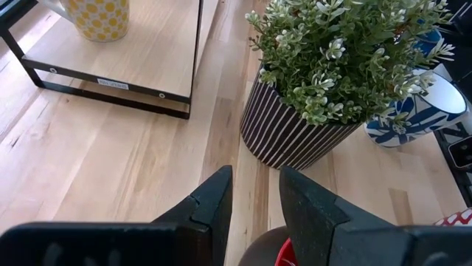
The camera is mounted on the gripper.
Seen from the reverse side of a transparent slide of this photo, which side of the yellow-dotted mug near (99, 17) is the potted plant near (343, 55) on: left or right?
left

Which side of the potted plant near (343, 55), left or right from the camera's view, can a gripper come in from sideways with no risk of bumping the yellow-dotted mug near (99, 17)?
right

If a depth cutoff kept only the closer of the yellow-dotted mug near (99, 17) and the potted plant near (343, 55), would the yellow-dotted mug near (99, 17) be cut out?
yes

